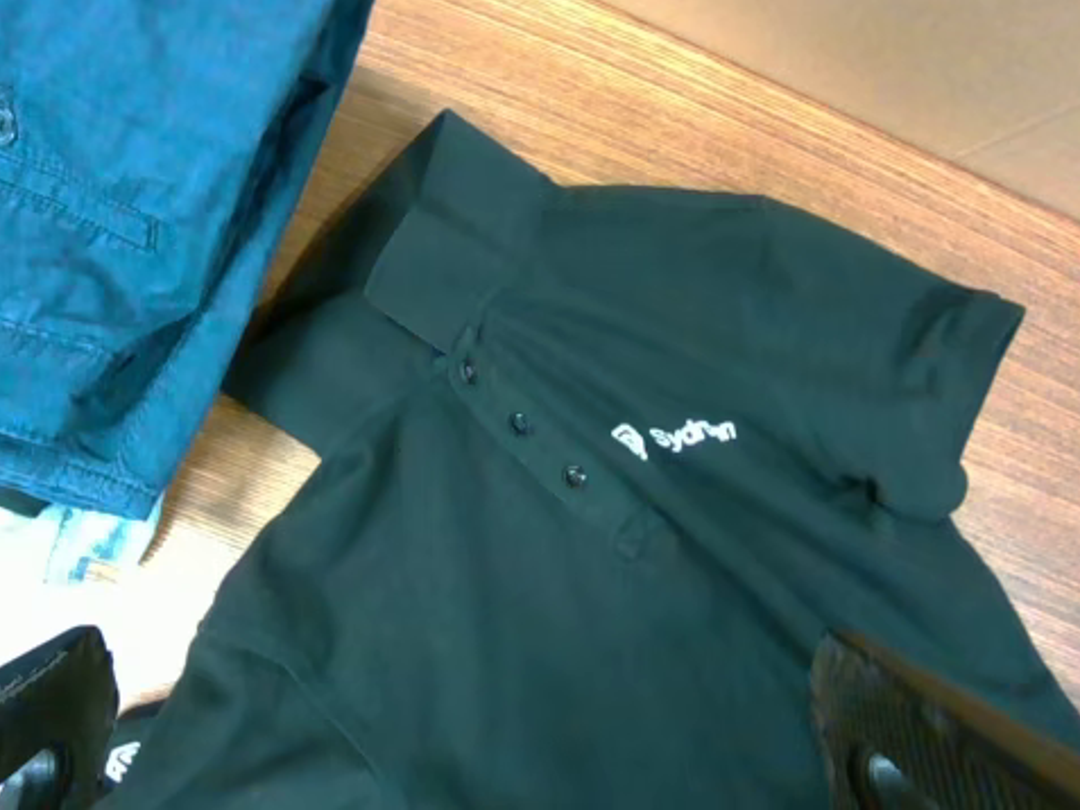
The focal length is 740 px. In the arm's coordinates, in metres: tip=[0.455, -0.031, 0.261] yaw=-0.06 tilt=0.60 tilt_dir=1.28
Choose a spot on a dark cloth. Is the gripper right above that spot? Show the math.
Dark cloth: at (535, 598)
Spot straight below the gripper: (377, 538)
Error right in the image ≈ 0.080 m
Error up in the image ≈ -0.030 m
Image right, in the arm's axes = (cos(yaw), sin(yaw)) = (cos(-0.06), sin(-0.06)) = (0.998, -0.060)
Image up, in the arm's axes = (-sin(yaw), cos(yaw)) = (0.060, 0.998)
Move = error right · image right + error up · image up = 0.080 · (0.998, -0.060) + (-0.030) · (0.060, 0.998) = (0.078, -0.035) m
Goal = tip + move = (0.455, -0.031) + (0.078, -0.035) = (0.533, -0.066) m
Length of the move = √(0.078² + (-0.035)²) = 0.085 m
Lined up (within 0.02 m)? 0.085 ≥ 0.02, so no
